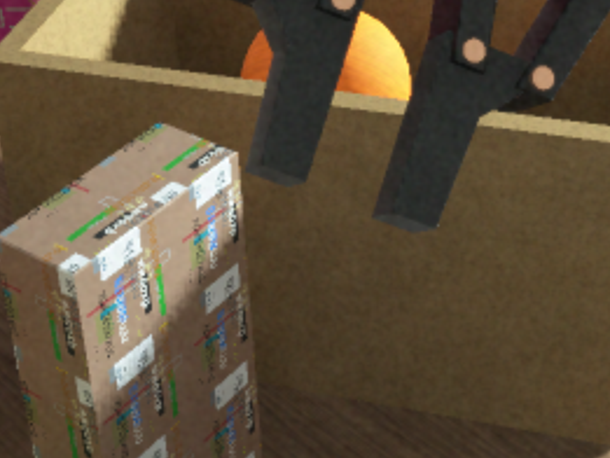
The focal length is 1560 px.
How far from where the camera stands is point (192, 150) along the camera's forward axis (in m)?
0.631

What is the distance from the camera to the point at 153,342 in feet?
2.056

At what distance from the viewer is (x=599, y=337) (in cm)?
70.2

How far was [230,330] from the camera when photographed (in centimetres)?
67.1

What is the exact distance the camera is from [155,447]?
655 millimetres

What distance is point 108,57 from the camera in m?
0.819

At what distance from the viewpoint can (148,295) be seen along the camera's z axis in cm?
61.3

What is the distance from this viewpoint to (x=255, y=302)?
0.753 m
